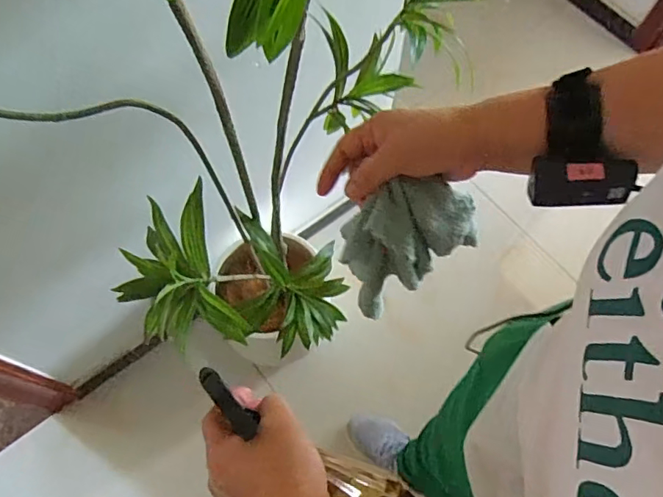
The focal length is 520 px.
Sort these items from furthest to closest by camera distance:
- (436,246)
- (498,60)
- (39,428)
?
(498,60) → (39,428) → (436,246)

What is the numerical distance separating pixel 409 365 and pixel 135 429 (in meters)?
0.714

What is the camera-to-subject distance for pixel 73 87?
65.1 cm

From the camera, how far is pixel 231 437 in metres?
0.372

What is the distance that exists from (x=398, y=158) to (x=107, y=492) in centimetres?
116.8

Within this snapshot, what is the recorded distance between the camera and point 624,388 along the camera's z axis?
22.0 cm

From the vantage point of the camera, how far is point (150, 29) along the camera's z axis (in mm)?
610

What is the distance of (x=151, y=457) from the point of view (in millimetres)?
1296

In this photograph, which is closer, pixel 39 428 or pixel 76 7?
pixel 76 7

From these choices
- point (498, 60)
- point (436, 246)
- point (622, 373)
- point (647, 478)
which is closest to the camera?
point (647, 478)

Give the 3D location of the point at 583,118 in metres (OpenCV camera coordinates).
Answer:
(0.183, -0.095, 0.380)

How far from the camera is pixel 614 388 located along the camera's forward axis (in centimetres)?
22.5

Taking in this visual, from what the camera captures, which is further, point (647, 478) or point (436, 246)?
point (436, 246)

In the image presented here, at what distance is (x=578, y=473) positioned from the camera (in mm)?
235

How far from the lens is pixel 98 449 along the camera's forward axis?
126.5 centimetres

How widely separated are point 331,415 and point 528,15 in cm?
149.7

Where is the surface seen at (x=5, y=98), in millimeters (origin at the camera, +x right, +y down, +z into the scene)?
(-392, -181, 631)

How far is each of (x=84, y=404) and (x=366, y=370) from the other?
71.4 centimetres

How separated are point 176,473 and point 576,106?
4.120ft

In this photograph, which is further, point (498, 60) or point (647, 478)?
point (498, 60)

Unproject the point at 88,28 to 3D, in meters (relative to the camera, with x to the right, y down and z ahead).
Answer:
(-0.277, -0.251, 0.597)

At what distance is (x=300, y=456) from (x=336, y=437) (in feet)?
3.330

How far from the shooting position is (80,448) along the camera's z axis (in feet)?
4.125
